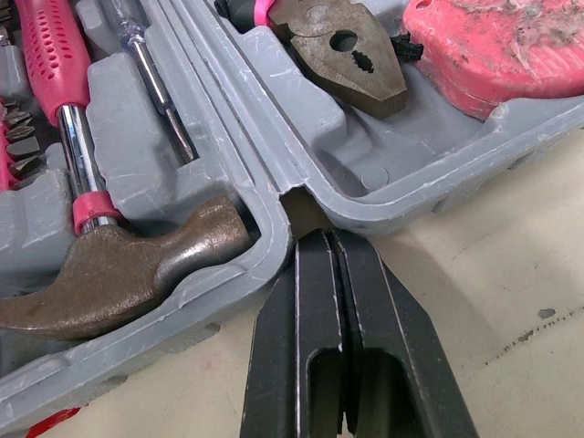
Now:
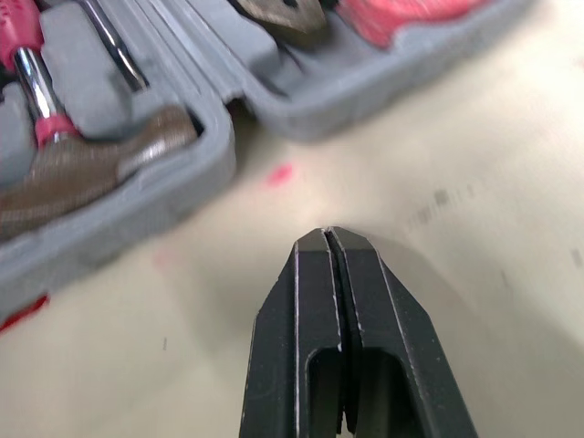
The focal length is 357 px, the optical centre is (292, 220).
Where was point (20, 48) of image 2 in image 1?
[66, 107]
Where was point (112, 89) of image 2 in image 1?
[156, 165]
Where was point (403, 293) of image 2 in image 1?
on the gripper
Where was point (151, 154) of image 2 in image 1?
[196, 260]
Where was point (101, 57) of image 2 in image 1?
[147, 122]
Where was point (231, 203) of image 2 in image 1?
hidden
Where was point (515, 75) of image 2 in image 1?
out of view
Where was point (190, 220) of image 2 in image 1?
[234, 322]
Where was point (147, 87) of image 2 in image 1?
[195, 161]
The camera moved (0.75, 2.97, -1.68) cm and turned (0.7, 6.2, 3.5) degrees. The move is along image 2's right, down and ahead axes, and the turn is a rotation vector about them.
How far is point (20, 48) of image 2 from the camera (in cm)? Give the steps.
In image 1: (66, 107)
Lens distortion: small
With the camera's turn undone = (66, 107) rotated by (-0.7, -6.2, -3.5) degrees = (2, 119)
Parallax in y = 119 - 48 = 71 px
Pixels from centre = 119 - 220 = -101 px
Depth = (focal length × move down - pixels from centre × move ahead) / parallax = (357 × 2.97 - (-101) × (-1.68)) / 71 = (1060.29 - 169.68) / 71 = 890.61 / 71 = 12.5 cm
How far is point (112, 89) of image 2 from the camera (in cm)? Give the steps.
In image 1: (156, 165)
Lens distortion: small
With the camera's turn undone = (156, 165) rotated by (-0.7, -6.2, -3.5) degrees = (107, 177)
Parallax in y = 177 - 89 = 88 px
Pixels from centre = 177 - 220 = -43 px
Depth = (focal length × move down - pixels from centre × move ahead) / parallax = (357 × 2.97 - (-43) × (-1.68)) / 88 = (1060.29 - 72.24) / 88 = 988.05 / 88 = 11.2 cm
